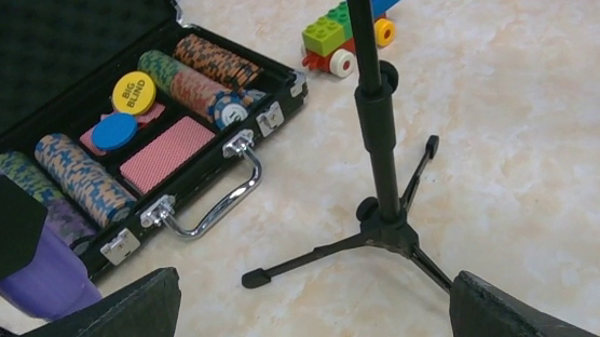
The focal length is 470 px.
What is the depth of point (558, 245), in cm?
34.6
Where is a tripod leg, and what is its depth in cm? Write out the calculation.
Position in the image: (259, 277)
Endpoints: (242, 283), (373, 236)
Span in the image = sqrt((373 - 242)**2 + (283 - 236)**2) = 139 px
Physical span ~ 11.2 cm
Distance from the camera = focal length * physical span / span in the image = 470 * 11.2 / 139 = 37.9 cm
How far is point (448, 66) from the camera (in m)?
0.484
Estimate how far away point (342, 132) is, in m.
0.459
